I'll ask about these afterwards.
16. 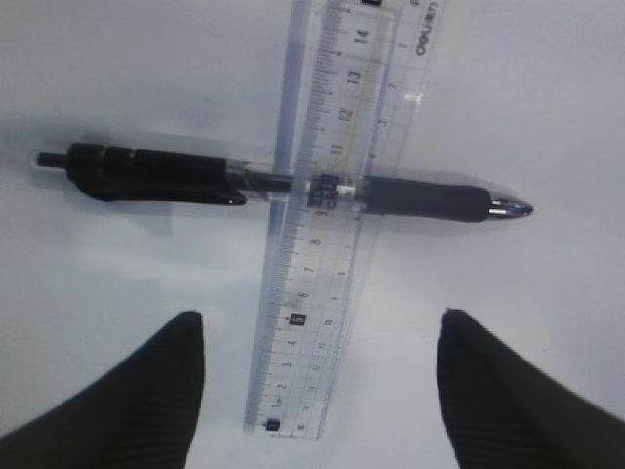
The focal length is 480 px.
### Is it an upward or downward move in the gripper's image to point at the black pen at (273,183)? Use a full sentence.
In the camera picture, the vertical way to aim at the black pen at (273,183) is up.

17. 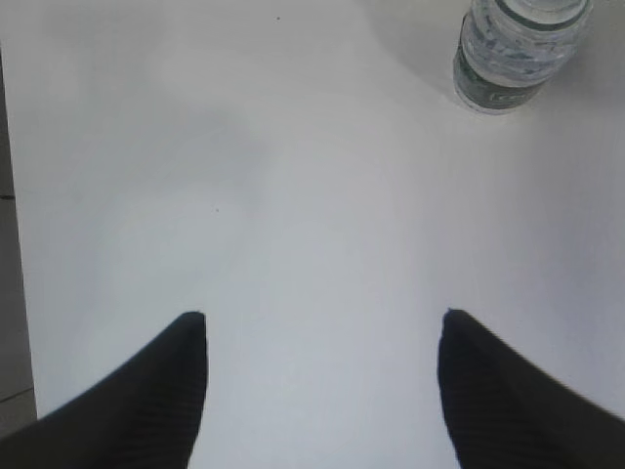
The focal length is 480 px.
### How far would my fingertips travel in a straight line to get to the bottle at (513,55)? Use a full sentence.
The gap from the gripper tips to the bottle at (513,55) is around 18.9 cm.

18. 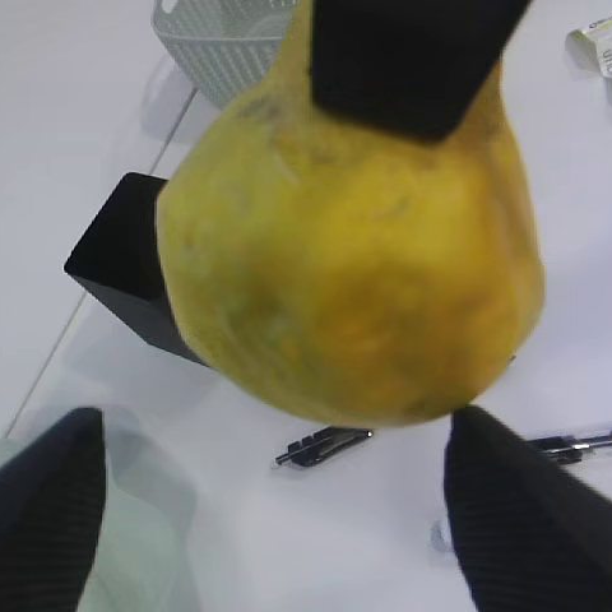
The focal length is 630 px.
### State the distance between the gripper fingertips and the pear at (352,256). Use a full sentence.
The distance separating the pear at (352,256) from the fingertips is 5.3 cm.

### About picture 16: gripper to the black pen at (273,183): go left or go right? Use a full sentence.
Relative to my fingers, the black pen at (273,183) is on my left.

